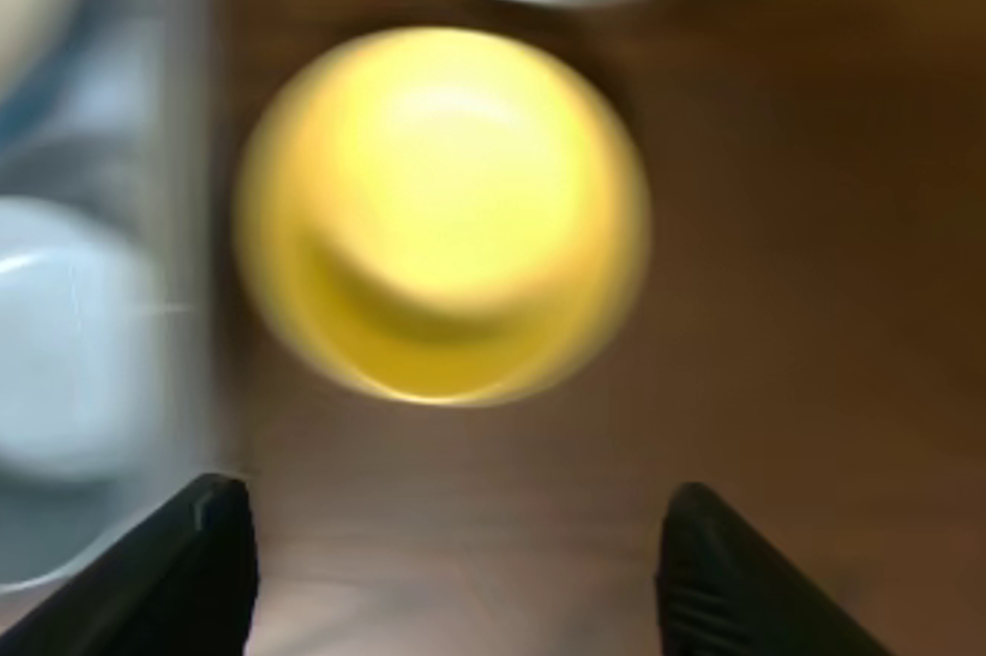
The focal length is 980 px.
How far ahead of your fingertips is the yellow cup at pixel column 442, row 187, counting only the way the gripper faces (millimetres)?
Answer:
253 mm
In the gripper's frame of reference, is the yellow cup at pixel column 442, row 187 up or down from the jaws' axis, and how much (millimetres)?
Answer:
71 mm down
